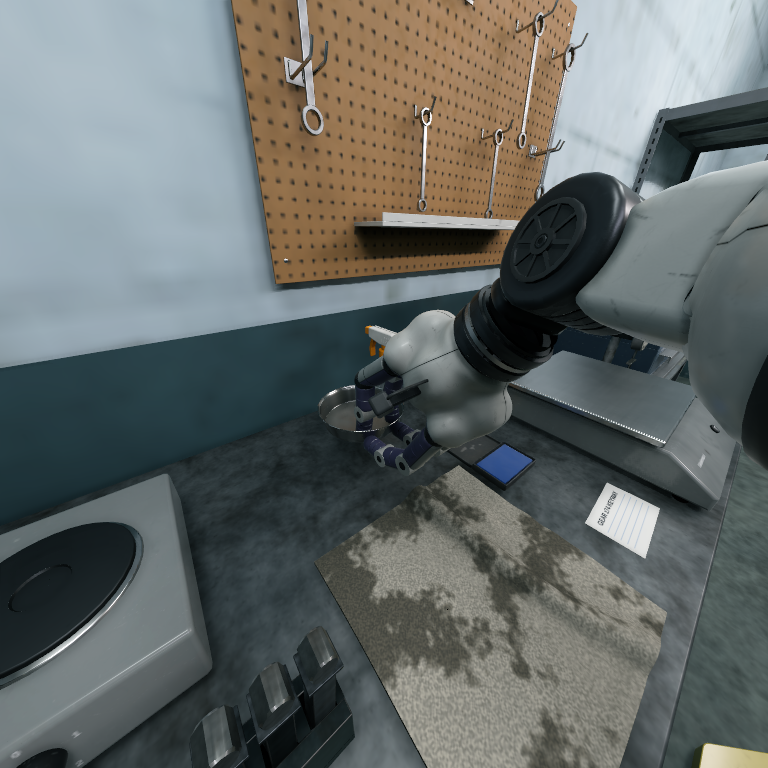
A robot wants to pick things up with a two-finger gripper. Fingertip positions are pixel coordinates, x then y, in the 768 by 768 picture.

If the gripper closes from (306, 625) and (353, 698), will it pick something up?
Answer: Yes

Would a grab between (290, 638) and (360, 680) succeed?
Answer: Yes

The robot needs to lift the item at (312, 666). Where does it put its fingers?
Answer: [[293, 635], [347, 706]]

